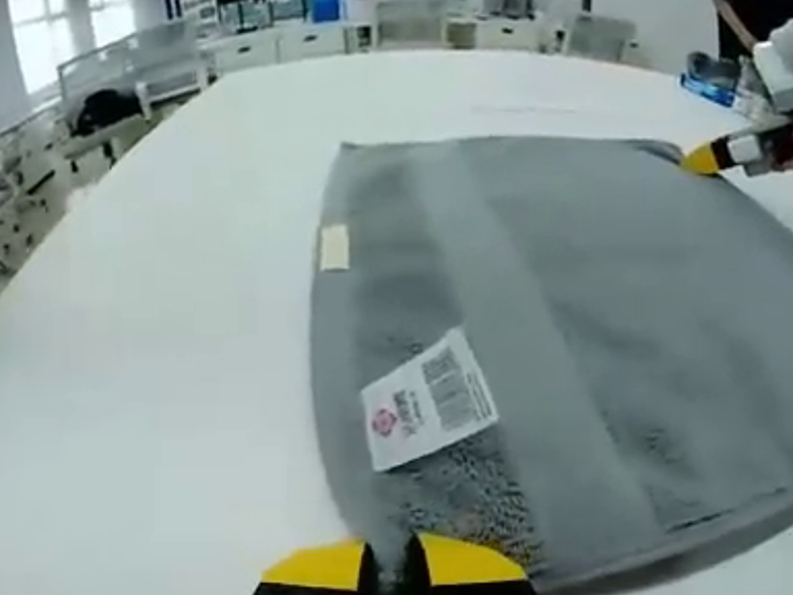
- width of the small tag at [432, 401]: 2 inches
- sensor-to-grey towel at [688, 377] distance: 6 inches
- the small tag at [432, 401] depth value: 6 inches
